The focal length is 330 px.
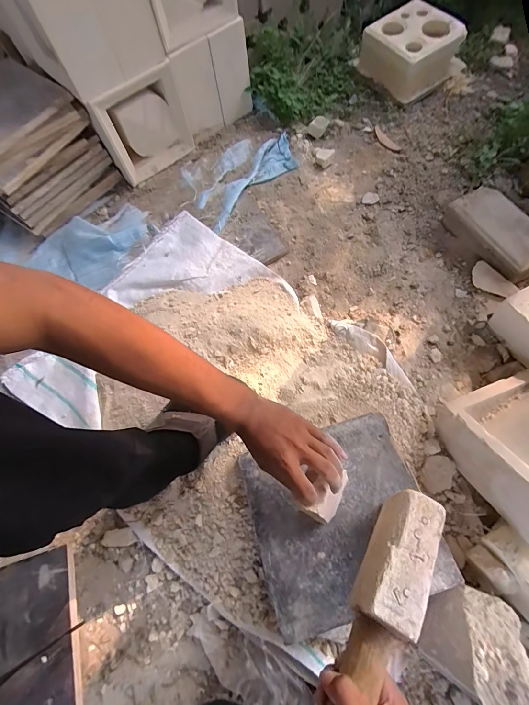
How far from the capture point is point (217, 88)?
84.8cm

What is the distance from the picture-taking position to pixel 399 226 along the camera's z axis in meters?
0.75

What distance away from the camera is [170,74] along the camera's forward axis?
0.73 m

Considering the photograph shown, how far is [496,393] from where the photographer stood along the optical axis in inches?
20.37

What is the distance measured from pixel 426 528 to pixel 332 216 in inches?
26.70

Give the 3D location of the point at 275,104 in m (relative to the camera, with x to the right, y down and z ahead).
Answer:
(0.029, -0.689, 0.898)

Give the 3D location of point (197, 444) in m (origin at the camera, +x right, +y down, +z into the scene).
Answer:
(-0.099, 0.138, 0.489)

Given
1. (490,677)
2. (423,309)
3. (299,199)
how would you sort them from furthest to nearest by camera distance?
(299,199), (423,309), (490,677)

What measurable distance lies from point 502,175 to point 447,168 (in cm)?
12.4

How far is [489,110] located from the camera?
889mm

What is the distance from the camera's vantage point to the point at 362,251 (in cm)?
73.4

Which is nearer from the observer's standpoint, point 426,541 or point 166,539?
point 426,541

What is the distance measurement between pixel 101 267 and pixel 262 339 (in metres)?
0.44

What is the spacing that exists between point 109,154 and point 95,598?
91.4cm

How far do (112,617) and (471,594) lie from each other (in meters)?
0.53

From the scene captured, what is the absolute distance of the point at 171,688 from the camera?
478 mm

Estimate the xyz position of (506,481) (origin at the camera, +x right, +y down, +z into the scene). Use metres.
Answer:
(0.322, 0.172, 0.431)

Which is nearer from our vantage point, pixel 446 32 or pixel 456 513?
pixel 456 513

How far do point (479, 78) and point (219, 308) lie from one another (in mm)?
1065

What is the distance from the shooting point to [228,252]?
74.6 cm

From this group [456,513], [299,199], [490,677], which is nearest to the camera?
[490,677]

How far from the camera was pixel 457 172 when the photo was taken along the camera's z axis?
798 mm

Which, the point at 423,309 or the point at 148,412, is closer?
the point at 148,412
